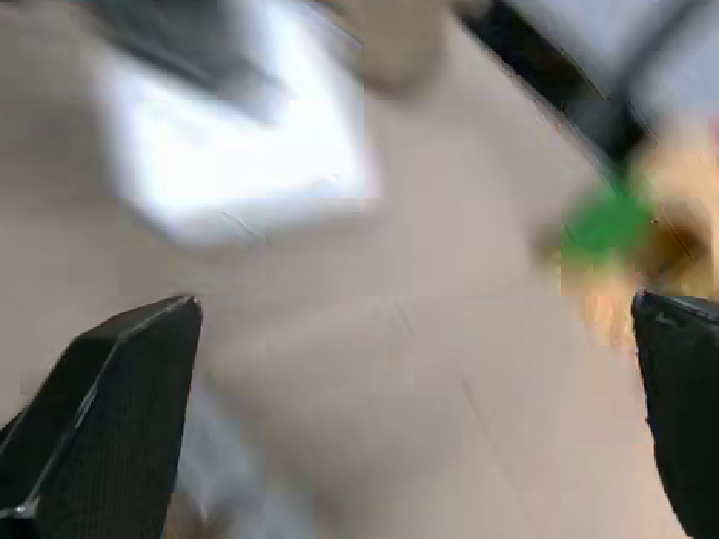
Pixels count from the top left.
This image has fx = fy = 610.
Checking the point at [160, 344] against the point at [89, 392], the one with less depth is the point at [89, 392].
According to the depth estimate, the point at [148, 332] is 8.1 cm from the camera.
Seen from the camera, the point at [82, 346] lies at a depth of 7.3 cm.
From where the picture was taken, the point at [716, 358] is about 7.5 cm away.
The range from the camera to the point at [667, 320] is 8.9 cm.
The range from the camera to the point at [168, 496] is 8.5 cm.
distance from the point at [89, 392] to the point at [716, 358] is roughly 7.4 cm
